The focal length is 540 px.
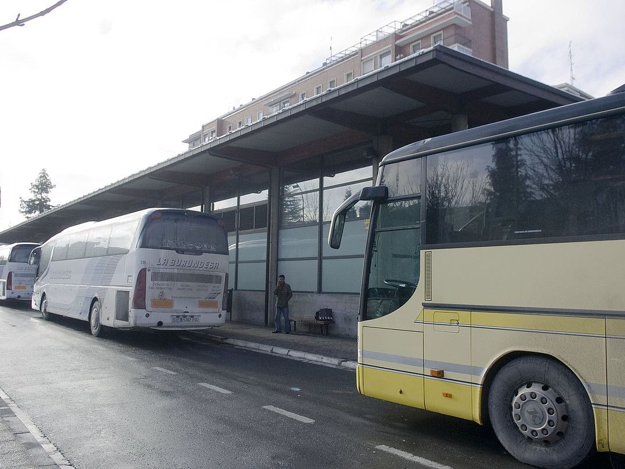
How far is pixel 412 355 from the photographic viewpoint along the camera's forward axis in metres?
5.79

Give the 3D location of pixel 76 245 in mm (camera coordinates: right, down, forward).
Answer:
(-7638, 350, 17710)

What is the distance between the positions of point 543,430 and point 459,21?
39488 millimetres

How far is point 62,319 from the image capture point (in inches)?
818

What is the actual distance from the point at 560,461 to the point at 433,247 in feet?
7.47

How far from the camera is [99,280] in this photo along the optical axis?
1510cm

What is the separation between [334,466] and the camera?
15.9 feet

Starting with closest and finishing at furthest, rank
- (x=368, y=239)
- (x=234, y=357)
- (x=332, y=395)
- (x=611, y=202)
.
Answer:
(x=611, y=202), (x=368, y=239), (x=332, y=395), (x=234, y=357)

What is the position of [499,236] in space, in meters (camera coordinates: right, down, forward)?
(1.79, 0.02, 5.14)

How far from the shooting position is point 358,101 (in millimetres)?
12978

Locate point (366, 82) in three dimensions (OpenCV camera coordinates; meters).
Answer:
(1.17, -3.27, 11.66)

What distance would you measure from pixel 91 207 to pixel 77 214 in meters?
3.69

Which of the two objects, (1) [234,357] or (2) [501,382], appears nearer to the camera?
(2) [501,382]

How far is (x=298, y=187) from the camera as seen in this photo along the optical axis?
1792 cm

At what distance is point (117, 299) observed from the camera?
1369 centimetres

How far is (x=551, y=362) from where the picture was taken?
184 inches

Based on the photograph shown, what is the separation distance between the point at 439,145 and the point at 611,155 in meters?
1.80

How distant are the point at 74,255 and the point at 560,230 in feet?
53.3

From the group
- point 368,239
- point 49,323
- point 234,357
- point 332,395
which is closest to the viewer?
point 368,239

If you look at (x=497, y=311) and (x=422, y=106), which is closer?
(x=497, y=311)

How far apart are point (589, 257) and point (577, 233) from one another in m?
0.24

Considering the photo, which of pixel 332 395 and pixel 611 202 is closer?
pixel 611 202

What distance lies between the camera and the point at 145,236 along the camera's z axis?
13110mm
